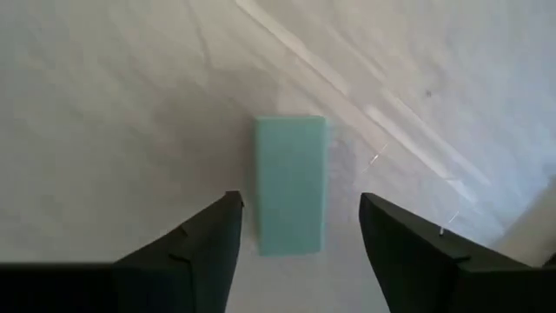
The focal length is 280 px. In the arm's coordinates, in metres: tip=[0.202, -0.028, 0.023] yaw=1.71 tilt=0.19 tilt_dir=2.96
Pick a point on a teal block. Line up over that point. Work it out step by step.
Teal block: pixel (292, 138)
Going straight down, the gripper lands at: (299, 188)
Offset right in the image ≈ -0.004 m
Offset up in the image ≈ 0.023 m
Image right, in the arm's axes = (cos(yaw), sin(yaw)) = (cos(1.71), sin(1.71)) = (-0.139, 0.990)
Image up, in the arm's axes = (-sin(yaw), cos(yaw)) = (-0.990, -0.139)
Move = offset right * image right + offset up * image up = -0.004 * (-0.139, 0.990) + 0.023 * (-0.990, -0.139) = (-0.022, -0.007) m
Goal = tip + move = (0.202, -0.028) + (-0.022, -0.007) = (0.180, -0.035) m
Length of the move = sqrt((-0.022)^2 + (-0.007)^2) = 0.023 m
Lined up before the move (within 0.02 m)? 0.023 >= 0.02, so no
